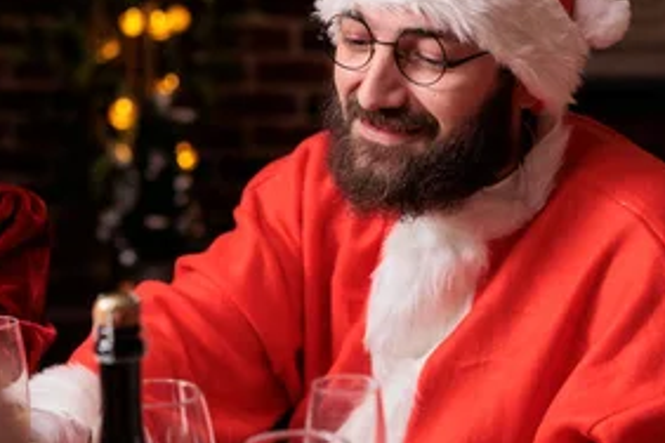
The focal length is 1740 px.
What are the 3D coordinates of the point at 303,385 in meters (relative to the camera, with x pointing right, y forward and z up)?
(-0.04, 2.21, -0.21)

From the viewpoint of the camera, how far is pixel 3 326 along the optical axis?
153cm

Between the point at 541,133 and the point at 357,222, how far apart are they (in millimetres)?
252

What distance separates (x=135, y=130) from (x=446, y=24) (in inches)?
89.8

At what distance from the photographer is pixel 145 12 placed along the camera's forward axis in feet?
14.1

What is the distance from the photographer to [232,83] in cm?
472

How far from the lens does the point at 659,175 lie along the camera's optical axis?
6.74 feet

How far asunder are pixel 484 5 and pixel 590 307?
38 centimetres

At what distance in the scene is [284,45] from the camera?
187 inches

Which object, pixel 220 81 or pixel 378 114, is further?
pixel 220 81

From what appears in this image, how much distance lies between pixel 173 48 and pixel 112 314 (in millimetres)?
3187

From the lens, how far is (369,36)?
2086 millimetres

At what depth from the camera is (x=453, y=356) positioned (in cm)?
200

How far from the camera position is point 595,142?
212 centimetres

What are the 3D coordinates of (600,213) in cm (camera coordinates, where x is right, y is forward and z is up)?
(31, 203, 1)

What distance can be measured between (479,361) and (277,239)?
1.11ft

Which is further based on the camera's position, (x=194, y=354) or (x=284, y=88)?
(x=284, y=88)

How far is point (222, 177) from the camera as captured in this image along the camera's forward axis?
478cm

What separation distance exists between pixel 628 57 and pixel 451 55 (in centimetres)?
258

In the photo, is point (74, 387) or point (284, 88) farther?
point (284, 88)

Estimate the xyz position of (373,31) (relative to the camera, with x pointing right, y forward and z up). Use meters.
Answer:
(0.05, 2.08, 0.23)
